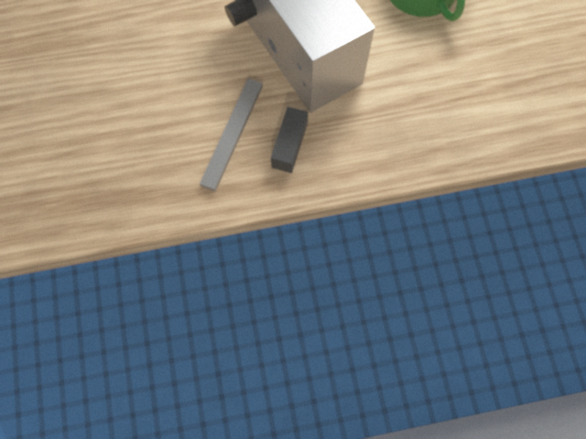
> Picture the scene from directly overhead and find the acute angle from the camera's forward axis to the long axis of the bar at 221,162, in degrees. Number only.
22
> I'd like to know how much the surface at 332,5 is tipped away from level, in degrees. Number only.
0
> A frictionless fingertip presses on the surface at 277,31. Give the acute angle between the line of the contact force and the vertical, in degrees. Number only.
90
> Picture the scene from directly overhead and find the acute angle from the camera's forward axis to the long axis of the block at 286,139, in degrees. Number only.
17
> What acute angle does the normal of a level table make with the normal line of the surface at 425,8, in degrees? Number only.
90
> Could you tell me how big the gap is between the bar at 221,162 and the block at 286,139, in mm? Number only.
45
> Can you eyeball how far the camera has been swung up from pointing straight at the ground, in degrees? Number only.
18
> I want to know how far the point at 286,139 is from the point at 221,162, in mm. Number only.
82
